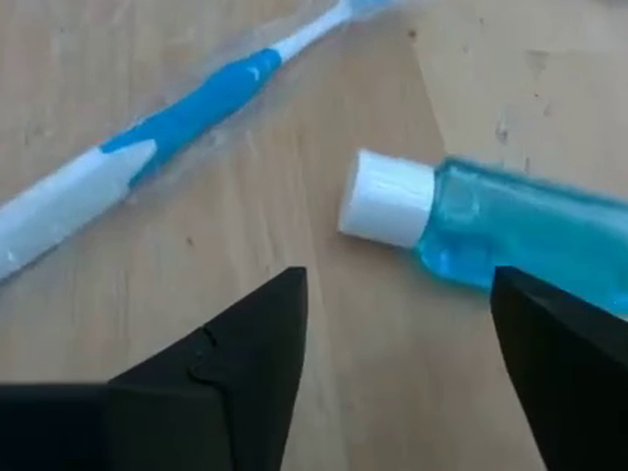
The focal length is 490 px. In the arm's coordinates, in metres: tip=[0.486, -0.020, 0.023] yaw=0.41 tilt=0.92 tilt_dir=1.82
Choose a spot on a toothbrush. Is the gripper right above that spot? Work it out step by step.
Toothbrush: at (33, 222)
Going straight down, the gripper lands at: (375, 314)
Gap right in the picture ≈ -0.082 m
Gap up in the picture ≈ 0.010 m
Picture right, in the arm's axes = (cos(yaw), sin(yaw)) = (cos(0.41), sin(0.41)) = (0.917, 0.399)
Picture up, in the arm's axes = (-sin(yaw), cos(yaw)) = (-0.399, 0.917)
Move = gap right × picture right + gap up × picture up = -0.082 × (0.917, 0.399) + 0.010 × (-0.399, 0.917) = (-0.079, -0.024) m
Goal = tip + move = (0.486, -0.020) + (-0.079, -0.024) = (0.407, -0.044) m
Length of the move = √((-0.079)² + (-0.024)²) = 0.083 m
Lined up (within 0.02 m)? 0.083 ≥ 0.02, so no
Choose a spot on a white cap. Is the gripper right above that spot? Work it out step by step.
White cap: at (388, 192)
Going straight down, the gripper lands at: (375, 314)
Gap right in the picture ≈ -0.002 m
Gap up in the picture ≈ 0.024 m
Picture right, in the arm's axes = (cos(yaw), sin(yaw)) = (cos(0.41), sin(0.41)) = (0.917, 0.399)
Picture up, in the arm's axes = (-sin(yaw), cos(yaw)) = (-0.399, 0.917)
Move = gap right × picture right + gap up × picture up = -0.002 × (0.917, 0.399) + 0.024 × (-0.399, 0.917) = (-0.011, 0.021) m
Goal = tip + move = (0.486, -0.020) + (-0.011, 0.021) = (0.475, 0.001) m
Length of the move = √((-0.011)² + 0.021²) = 0.024 m
Lined up (within 0.02 m)? 0.024 ≥ 0.02, so no
